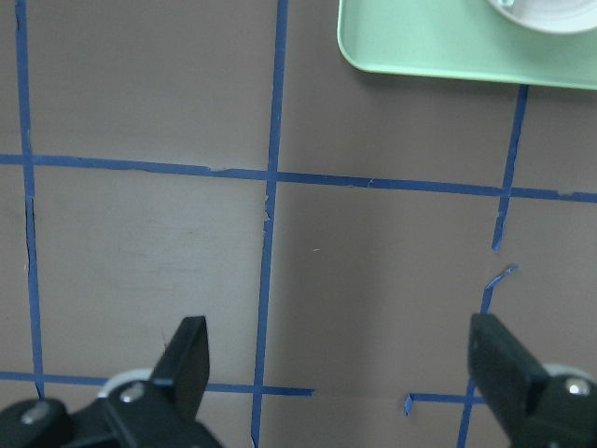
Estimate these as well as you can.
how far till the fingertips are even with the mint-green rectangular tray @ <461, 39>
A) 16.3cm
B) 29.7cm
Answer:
B
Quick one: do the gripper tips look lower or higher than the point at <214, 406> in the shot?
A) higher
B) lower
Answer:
A
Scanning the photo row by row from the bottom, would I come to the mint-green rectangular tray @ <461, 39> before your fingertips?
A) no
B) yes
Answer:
A
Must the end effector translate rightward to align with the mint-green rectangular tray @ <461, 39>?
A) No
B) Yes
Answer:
B
